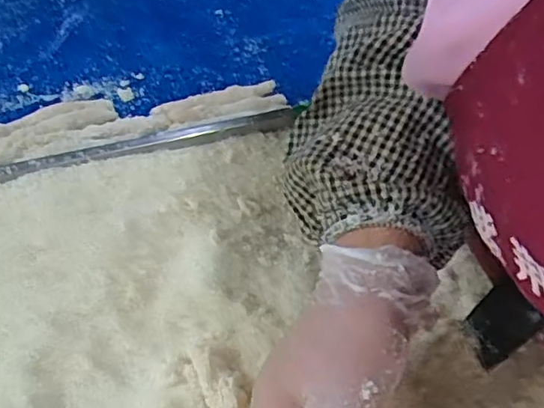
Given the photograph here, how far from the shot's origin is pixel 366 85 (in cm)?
32.4

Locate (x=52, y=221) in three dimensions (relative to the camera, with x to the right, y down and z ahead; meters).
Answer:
(-0.160, 0.013, 0.416)

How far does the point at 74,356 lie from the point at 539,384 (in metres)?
0.30

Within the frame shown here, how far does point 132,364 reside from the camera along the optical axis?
0.39 m

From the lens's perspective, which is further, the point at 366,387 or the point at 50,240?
the point at 50,240

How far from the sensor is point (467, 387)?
0.40 metres

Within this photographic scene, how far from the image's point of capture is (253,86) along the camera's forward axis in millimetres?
613

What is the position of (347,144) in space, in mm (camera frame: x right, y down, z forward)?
(39, -31, 308)

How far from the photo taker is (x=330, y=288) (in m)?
0.29

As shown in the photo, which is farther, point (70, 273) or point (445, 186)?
point (70, 273)

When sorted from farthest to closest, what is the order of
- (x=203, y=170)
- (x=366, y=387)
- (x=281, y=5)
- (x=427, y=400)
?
(x=281, y=5) → (x=203, y=170) → (x=427, y=400) → (x=366, y=387)

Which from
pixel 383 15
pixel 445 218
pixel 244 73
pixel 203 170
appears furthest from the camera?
pixel 244 73

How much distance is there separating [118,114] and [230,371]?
0.30m

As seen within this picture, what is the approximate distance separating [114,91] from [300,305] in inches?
12.70

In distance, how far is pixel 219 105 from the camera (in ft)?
1.92

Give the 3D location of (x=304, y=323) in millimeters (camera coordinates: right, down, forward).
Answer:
(15, 57, 292)

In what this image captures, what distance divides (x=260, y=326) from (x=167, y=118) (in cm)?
25.1

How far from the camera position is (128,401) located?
0.37 metres

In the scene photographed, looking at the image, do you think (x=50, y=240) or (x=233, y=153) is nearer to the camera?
(x=50, y=240)

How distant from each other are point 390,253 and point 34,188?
0.905 ft

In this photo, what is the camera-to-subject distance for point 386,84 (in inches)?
12.60

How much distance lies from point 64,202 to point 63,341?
0.10 meters

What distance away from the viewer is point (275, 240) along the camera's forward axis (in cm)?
45.2
